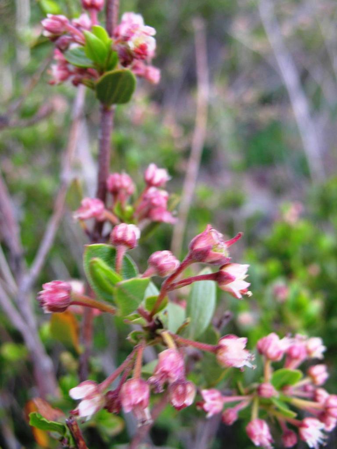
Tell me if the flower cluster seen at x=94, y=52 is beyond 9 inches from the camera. no
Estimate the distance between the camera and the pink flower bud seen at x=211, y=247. 5.1 inches
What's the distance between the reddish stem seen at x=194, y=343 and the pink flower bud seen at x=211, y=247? 0.9 inches
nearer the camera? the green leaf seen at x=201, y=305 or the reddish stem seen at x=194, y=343 the reddish stem
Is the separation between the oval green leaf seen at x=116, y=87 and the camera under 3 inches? no
